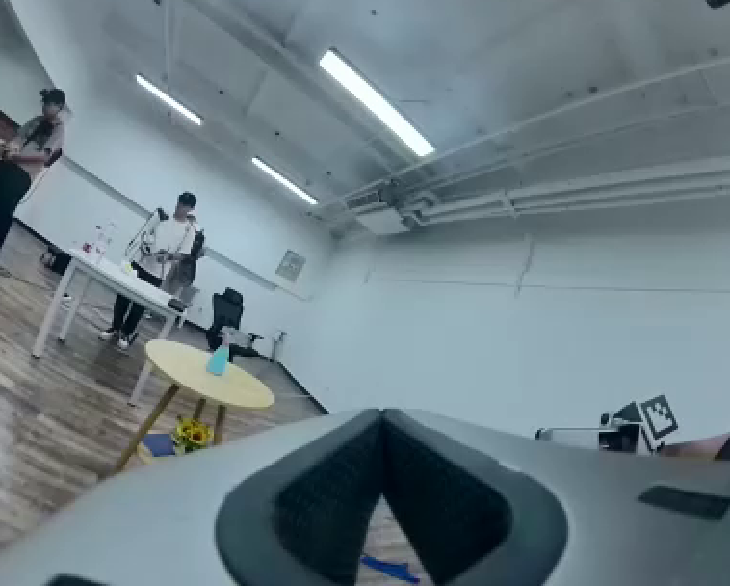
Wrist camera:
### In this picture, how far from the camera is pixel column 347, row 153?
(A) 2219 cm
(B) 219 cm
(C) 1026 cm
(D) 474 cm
D

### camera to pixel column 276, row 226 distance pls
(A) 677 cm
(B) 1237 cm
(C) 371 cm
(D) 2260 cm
A

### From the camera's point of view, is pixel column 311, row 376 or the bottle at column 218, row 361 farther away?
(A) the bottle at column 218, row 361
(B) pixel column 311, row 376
B

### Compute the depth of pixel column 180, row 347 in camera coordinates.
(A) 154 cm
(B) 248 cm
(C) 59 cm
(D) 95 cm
A

